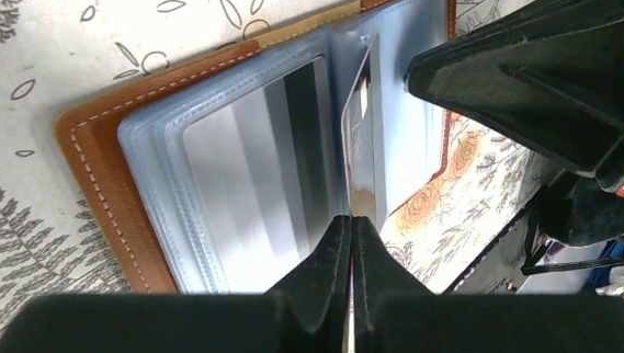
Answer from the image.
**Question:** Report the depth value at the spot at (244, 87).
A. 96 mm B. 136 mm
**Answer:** B

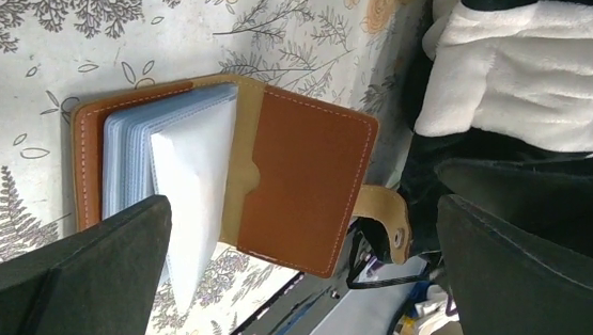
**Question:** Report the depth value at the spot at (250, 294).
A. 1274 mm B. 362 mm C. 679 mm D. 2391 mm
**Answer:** B

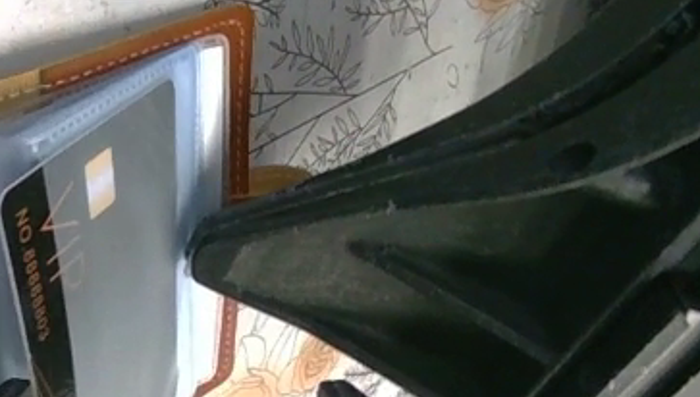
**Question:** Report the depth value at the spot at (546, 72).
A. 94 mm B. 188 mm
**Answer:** B

